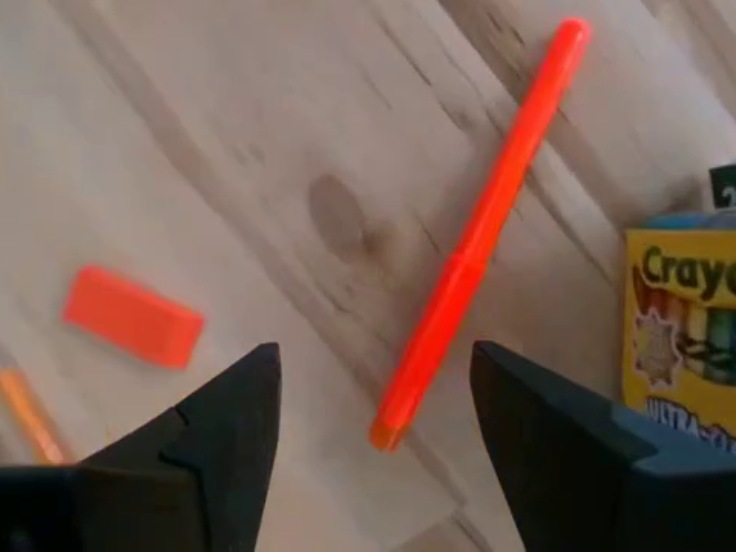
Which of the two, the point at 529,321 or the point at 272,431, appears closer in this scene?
the point at 272,431

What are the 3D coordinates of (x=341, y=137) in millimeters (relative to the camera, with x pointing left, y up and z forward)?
(9, 43, 156)

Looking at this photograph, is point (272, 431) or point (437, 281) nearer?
point (272, 431)

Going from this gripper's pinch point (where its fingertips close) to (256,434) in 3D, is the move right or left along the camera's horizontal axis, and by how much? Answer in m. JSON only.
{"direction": "left", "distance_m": 0.022}

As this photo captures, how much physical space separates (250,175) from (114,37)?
0.210 feet

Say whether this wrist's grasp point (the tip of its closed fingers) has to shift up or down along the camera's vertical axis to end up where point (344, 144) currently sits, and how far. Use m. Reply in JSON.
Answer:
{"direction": "up", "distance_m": 0.060}

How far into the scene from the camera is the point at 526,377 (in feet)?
0.286

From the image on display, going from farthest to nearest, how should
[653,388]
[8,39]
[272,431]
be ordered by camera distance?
[8,39] > [653,388] > [272,431]

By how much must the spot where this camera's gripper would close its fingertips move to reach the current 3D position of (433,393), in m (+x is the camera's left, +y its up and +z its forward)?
(-0.018, -0.019, 0.055)

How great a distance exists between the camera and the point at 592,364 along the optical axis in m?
0.160

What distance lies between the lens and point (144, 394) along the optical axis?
172 millimetres

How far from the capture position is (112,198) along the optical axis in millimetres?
167

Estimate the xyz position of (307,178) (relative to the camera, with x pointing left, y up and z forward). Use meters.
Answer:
(0.020, 0.031, 0.159)

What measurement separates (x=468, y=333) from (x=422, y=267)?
0.026 metres

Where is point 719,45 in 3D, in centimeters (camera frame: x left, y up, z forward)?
(-9.9, 6.5, 14.7)

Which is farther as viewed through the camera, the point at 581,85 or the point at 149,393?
the point at 149,393

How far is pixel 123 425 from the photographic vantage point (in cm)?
17.4

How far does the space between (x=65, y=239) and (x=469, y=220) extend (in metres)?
0.139

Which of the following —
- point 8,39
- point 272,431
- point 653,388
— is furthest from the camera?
point 8,39

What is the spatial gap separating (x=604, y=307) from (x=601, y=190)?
0.035 meters

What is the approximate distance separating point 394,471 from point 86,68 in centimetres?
17.2

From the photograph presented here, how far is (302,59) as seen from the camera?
0.154 meters

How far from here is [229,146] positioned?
160 mm

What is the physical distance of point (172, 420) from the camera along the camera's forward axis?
0.067 meters

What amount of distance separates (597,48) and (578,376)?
0.323ft

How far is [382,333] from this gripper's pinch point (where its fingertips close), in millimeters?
54

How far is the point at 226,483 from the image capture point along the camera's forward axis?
66mm
